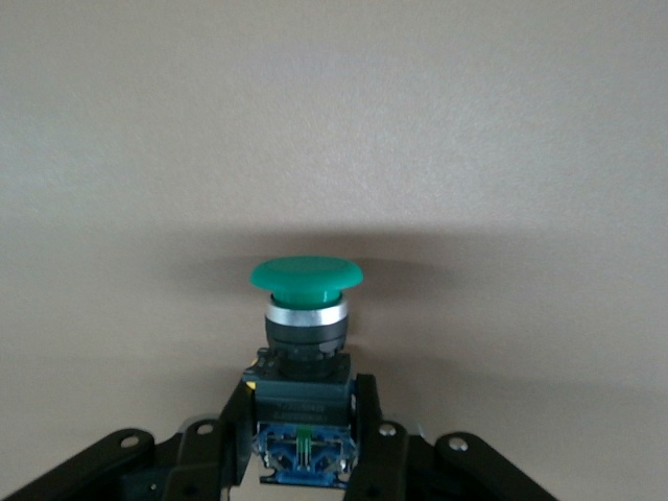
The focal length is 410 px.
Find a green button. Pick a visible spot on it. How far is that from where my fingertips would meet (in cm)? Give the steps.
Where the fingertips would meet: pixel (310, 399), depth ≈ 16.4 cm
Green button: pixel (305, 282), depth ≈ 14.4 cm
Forward = object depth - fingertip depth = 14.4 - 16.4 = -2.0 cm
Right of the fingertips ≈ 0.0 cm
Down from the fingertips ≈ -4.9 cm
Straight-line distance = √(forward² + right² + down²) = √((-2.0)² + 0.0² + (-4.9)²) = 5.3 cm
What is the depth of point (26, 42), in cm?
18.0
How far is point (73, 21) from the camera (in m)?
0.18
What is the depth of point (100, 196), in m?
0.18
